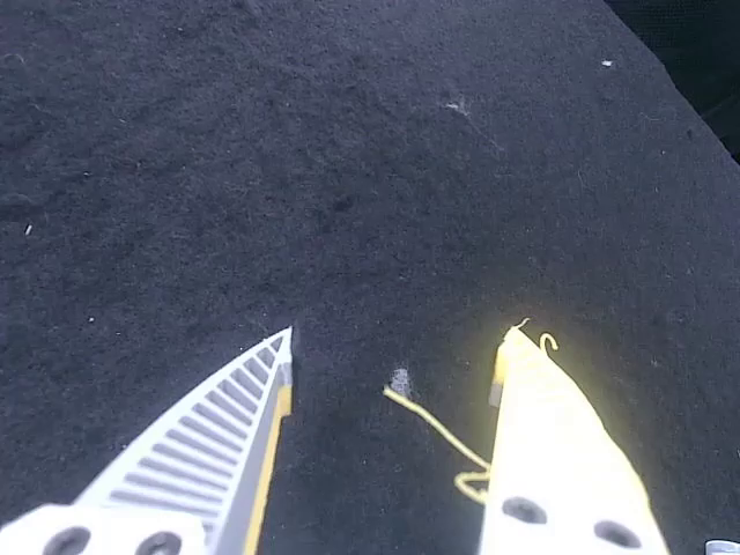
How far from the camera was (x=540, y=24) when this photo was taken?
334mm

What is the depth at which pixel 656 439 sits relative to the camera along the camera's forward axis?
23.9 centimetres

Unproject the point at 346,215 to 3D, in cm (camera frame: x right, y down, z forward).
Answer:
(-0.4, -2.2, 21.8)

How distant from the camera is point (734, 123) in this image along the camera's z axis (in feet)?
1.930

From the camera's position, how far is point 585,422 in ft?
0.332

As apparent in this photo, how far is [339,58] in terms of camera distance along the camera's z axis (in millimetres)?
253

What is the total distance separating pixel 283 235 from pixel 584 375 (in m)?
0.147

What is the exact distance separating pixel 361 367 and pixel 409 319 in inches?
1.18

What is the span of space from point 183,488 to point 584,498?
63 millimetres

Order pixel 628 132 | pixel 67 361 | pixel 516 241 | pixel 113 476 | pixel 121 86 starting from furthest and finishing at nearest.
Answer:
pixel 628 132 > pixel 516 241 > pixel 121 86 > pixel 67 361 > pixel 113 476

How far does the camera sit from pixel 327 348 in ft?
0.631

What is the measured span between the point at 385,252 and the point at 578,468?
5.46 inches

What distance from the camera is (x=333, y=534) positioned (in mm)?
169

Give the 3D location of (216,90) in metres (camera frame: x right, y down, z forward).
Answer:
(-0.058, -0.074, 0.218)

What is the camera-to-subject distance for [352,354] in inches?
7.67

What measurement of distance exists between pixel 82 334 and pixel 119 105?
8.9 cm

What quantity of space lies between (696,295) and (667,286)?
0.078ft

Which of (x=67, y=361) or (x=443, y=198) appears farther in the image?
(x=443, y=198)

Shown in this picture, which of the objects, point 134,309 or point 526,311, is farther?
point 526,311

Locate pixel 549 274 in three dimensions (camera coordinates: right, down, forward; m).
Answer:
(0.092, 0.002, 0.251)

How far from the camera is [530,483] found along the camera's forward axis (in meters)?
0.084

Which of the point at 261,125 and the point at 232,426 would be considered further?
the point at 261,125

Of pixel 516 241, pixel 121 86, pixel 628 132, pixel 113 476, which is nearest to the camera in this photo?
pixel 113 476
